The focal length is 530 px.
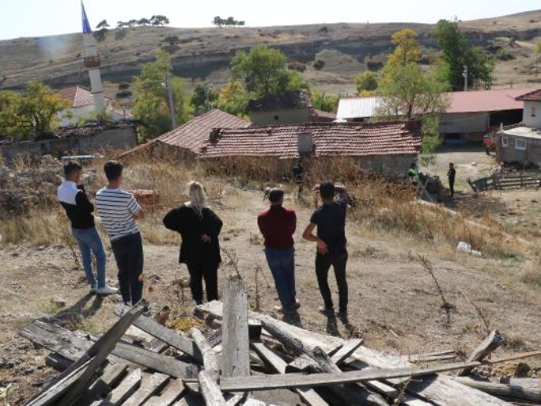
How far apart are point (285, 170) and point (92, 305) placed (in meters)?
13.3

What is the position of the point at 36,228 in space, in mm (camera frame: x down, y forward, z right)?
(449, 9419, -4148)

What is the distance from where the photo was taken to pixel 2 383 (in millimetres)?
4779

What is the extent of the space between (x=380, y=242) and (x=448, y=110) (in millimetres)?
30039

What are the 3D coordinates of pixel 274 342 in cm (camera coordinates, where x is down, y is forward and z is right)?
(133, 503, 4)

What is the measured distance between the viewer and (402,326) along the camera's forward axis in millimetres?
6524

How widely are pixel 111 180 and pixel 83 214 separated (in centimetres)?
97

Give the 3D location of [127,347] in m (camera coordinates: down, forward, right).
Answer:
(1.24, 4.53, -1.22)

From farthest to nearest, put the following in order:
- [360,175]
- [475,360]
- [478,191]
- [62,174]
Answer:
[478,191]
[360,175]
[62,174]
[475,360]

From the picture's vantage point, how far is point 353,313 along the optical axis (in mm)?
6730

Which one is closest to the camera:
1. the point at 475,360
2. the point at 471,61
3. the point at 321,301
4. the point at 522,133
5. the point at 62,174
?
the point at 475,360

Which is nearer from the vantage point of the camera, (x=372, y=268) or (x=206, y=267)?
(x=206, y=267)

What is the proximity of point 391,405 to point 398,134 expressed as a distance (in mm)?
17070

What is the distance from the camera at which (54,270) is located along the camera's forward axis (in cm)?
782

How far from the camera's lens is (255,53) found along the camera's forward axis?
46472 mm

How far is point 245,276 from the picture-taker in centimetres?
799

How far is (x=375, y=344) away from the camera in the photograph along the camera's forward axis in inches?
232

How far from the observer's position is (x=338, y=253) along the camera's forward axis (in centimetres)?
617

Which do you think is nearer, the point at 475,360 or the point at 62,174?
the point at 475,360

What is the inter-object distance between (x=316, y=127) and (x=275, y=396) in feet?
59.4

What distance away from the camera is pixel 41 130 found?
3436cm

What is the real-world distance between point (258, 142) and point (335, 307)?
591 inches

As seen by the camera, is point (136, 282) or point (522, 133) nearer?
point (136, 282)
